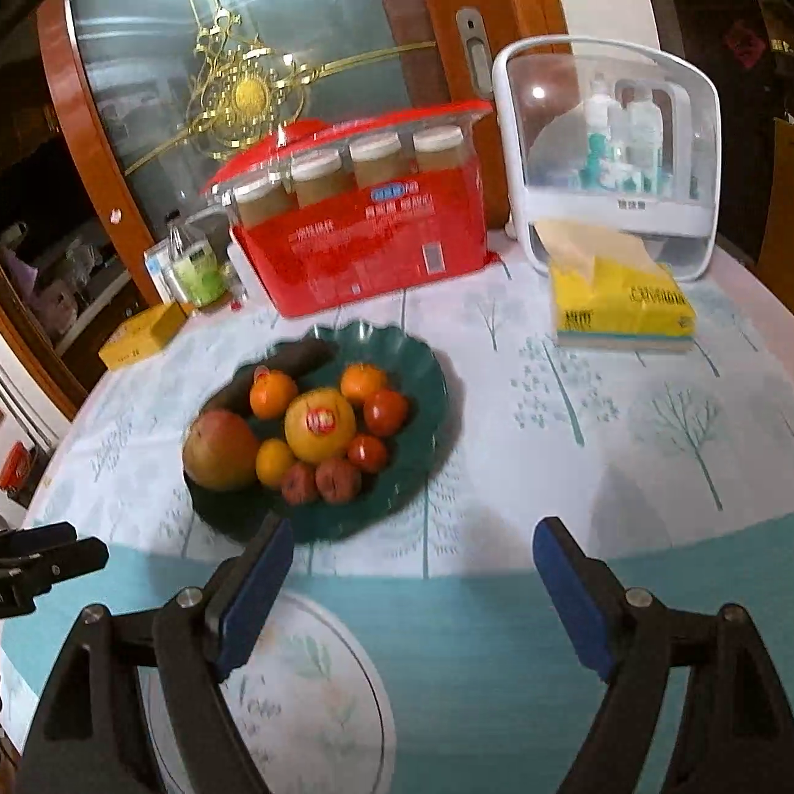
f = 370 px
When the yellow tissue box at (x=148, y=331) is dragged toward the photo's centre, which side of it trails, right or left?
A) right B) left
B)
Going by the picture, should the yellow tissue box at (x=148, y=331) be shifted left or right to make it more off-centre?
A) left B) right
A)
